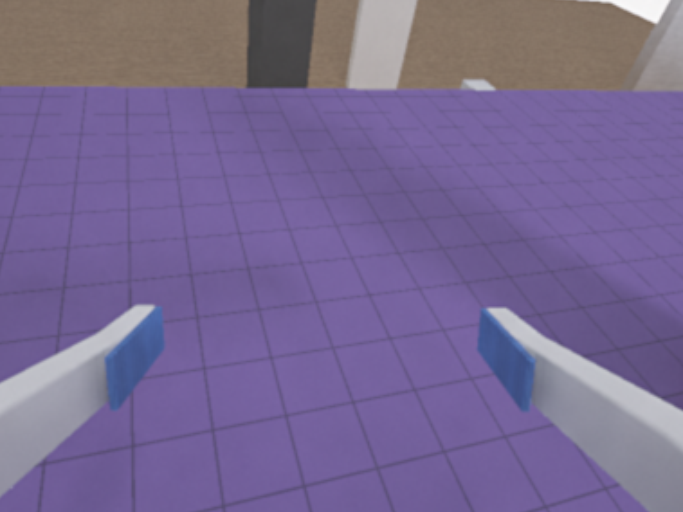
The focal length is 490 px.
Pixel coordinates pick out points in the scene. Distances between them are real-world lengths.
Between the spot at pixel (197,145) and the spot at pixel (354,397), the distance is 189 millimeters.
As far as I can tell, the spot at pixel (354,397) is 182 millimeters from the camera.
In this image, the depth of the spot at pixel (422,282) is roughly 235 millimeters.
The picture puts the spot at pixel (404,330) at a depth of 210 millimeters.
